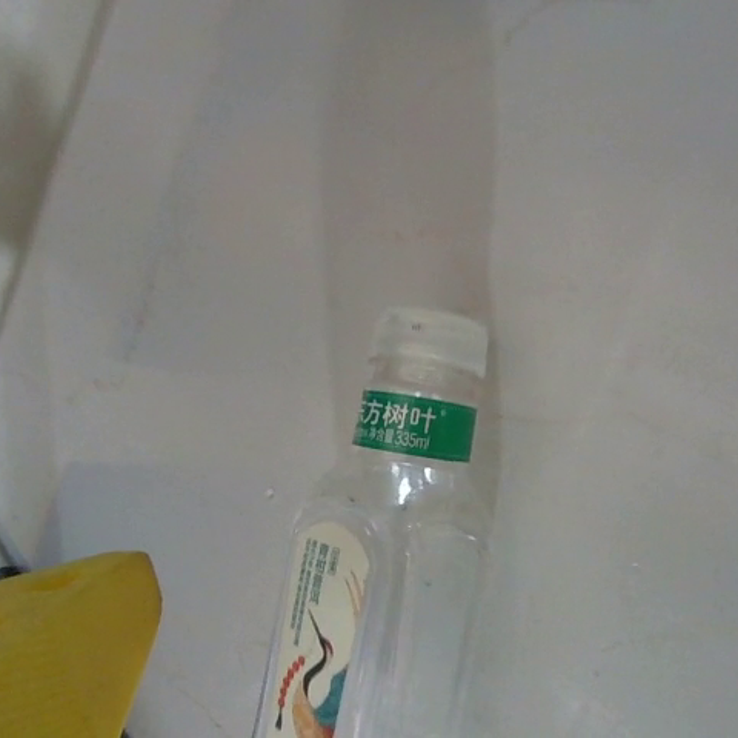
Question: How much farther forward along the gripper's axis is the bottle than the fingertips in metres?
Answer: 0.070 m

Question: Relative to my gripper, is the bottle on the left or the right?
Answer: left

